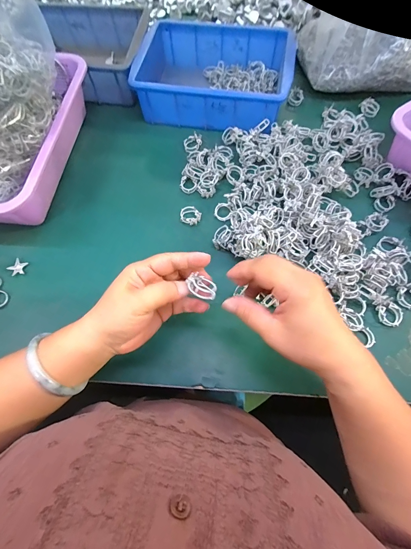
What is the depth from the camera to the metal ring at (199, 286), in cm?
26.2
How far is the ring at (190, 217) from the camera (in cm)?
39.5
